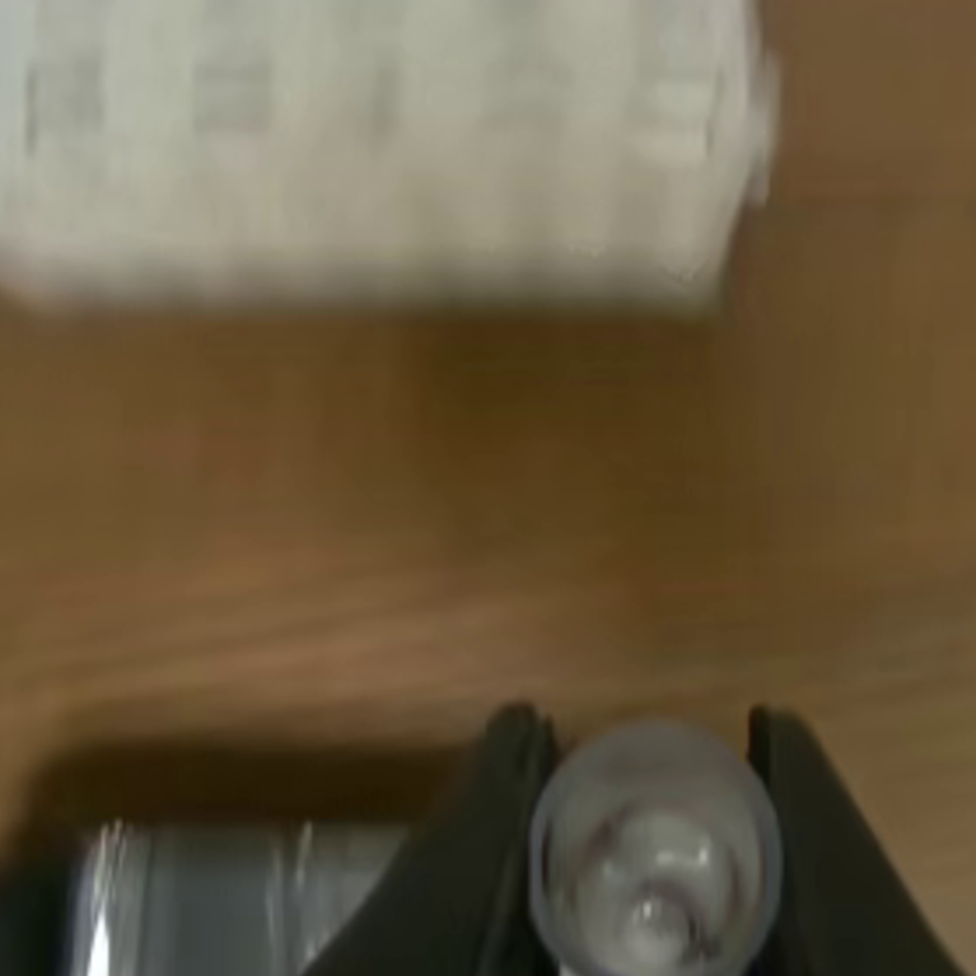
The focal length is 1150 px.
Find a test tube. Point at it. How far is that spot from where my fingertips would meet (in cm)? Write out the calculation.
Where the fingertips would meet: at (651, 776), depth: about 9.9 cm
Test tube: at (648, 865), depth: about 7.0 cm
Ahead = object depth - fingertip depth = 7.0 - 9.9 = -2.9 cm
Right of the fingertips: about 0.0 cm
Down from the fingertips: about -0.4 cm
Straight-line distance = sqrt(ahead^2 + right^2 + down^2) = sqrt((-2.9)^2 + 0.0^2 + (-0.4)^2) = 2.9 cm
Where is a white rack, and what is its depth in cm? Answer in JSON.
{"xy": [288, 78], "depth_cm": 22.1}
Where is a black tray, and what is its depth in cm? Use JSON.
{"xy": [8, 956], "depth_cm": 25.4}
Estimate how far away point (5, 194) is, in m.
0.238
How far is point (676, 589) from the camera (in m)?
0.297
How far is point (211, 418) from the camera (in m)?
0.298
